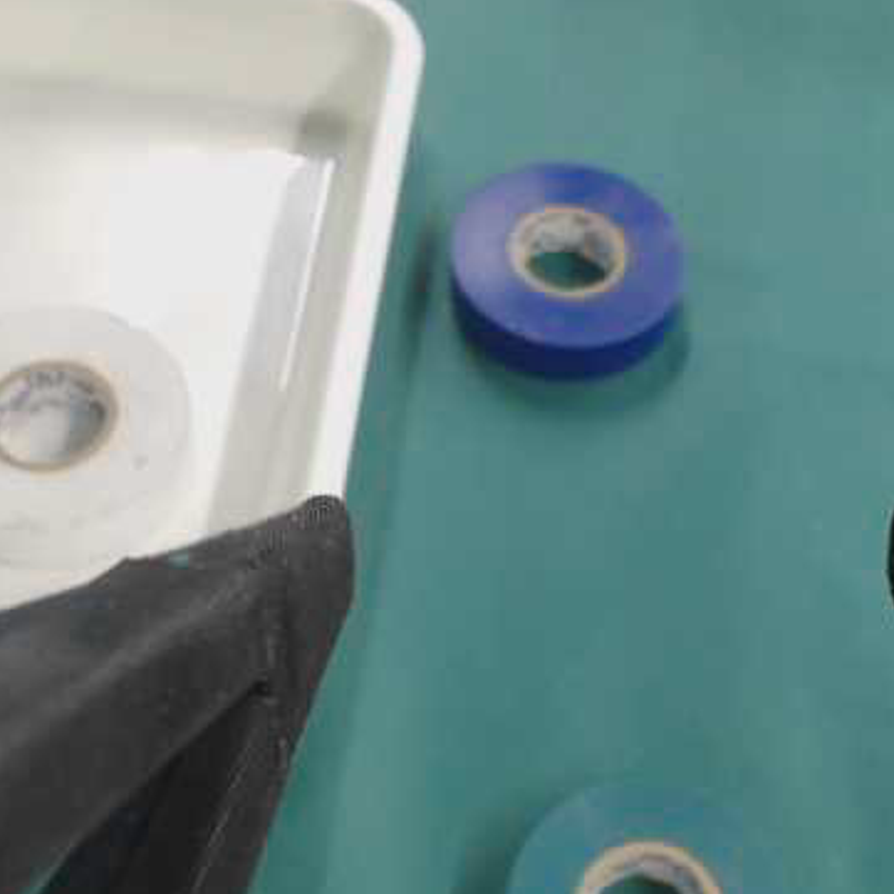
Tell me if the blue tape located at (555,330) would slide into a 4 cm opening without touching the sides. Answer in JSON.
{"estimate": false}
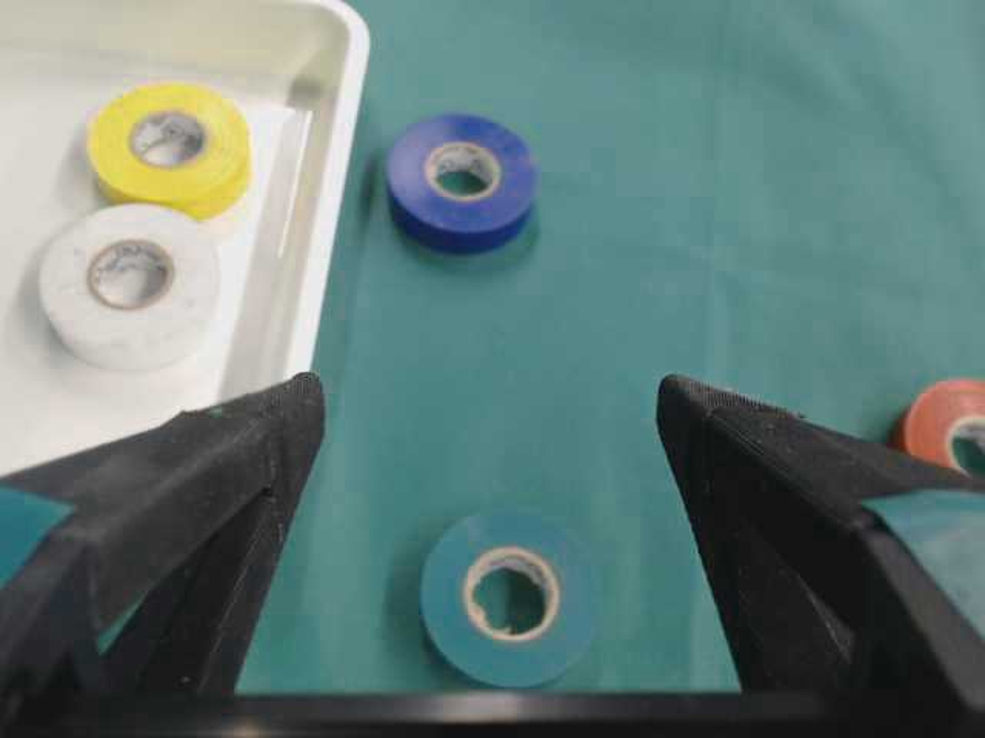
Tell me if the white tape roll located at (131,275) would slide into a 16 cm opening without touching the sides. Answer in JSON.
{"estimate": true}
